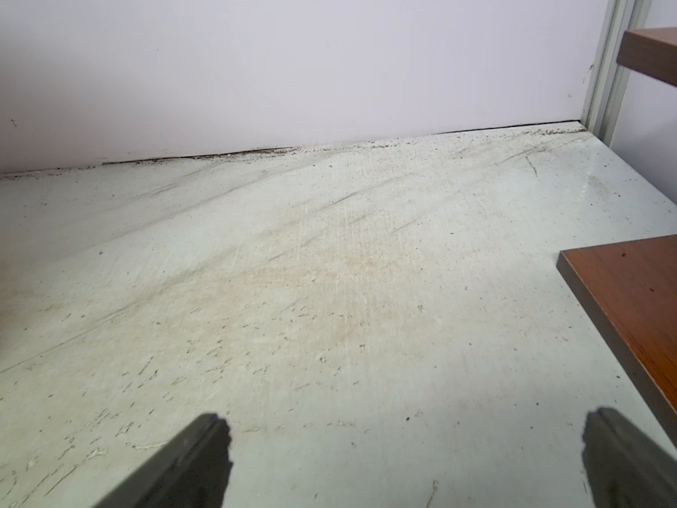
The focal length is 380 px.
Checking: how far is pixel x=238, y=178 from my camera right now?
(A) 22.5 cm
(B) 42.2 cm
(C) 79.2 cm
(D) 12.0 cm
(B)
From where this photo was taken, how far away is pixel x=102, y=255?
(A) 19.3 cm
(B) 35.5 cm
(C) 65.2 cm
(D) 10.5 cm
(B)
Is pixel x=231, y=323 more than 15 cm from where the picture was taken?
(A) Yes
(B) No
(A)
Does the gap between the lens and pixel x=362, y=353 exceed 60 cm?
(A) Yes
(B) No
(B)
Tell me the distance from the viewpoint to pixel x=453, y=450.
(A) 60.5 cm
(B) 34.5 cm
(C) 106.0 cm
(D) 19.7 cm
(D)
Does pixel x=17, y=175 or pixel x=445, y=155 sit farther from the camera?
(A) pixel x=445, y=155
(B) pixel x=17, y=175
(B)
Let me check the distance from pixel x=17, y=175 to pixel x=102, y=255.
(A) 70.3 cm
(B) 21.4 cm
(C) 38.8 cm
(B)
